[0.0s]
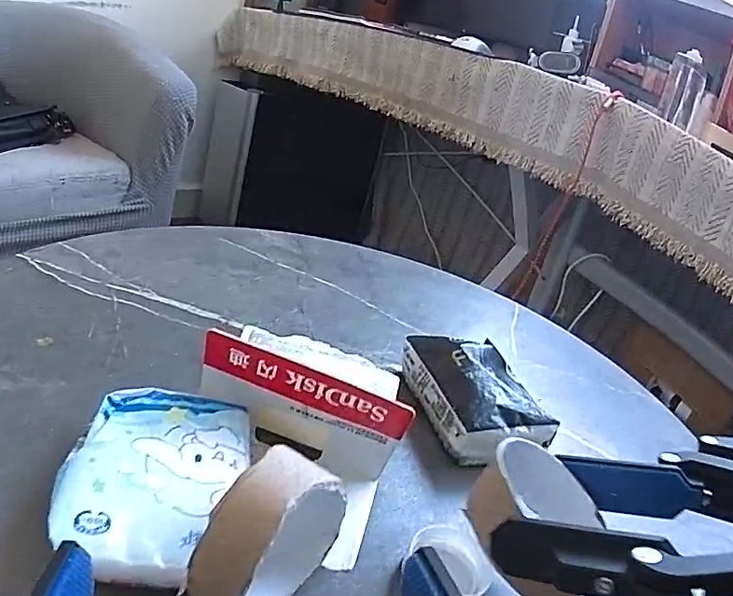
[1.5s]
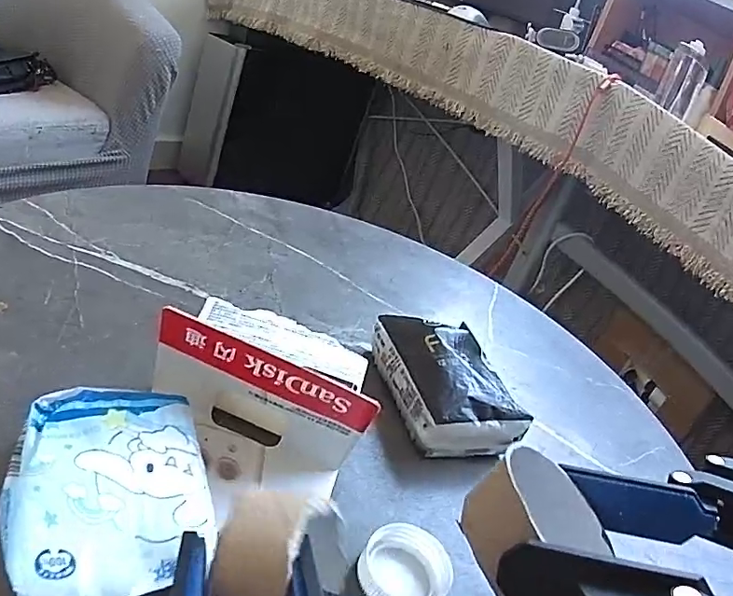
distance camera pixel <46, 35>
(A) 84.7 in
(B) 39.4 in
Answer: B
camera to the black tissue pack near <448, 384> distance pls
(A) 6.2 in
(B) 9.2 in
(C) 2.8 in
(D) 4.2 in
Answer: B
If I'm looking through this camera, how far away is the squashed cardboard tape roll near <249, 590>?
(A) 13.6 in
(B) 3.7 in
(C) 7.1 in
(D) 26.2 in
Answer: B
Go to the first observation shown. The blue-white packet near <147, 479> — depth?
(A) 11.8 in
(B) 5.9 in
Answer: B
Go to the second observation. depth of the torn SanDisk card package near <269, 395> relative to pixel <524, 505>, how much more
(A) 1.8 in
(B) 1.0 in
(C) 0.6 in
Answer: A
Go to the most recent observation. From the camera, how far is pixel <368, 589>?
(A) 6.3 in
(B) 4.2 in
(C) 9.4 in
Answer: A
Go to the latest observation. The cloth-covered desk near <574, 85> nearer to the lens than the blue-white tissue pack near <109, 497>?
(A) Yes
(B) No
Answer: B
